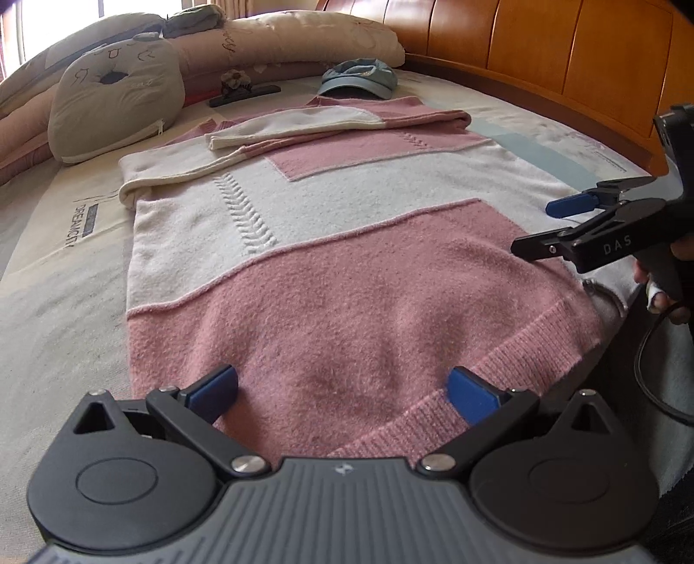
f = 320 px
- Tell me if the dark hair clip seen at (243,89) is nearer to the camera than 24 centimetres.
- Nope.
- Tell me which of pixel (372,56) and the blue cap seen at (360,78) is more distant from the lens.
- Pixel (372,56).
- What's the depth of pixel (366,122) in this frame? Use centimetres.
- 38.4 centimetres.
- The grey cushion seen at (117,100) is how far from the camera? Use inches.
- 16.3 inches.
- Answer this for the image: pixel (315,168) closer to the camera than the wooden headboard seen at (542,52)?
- Yep.
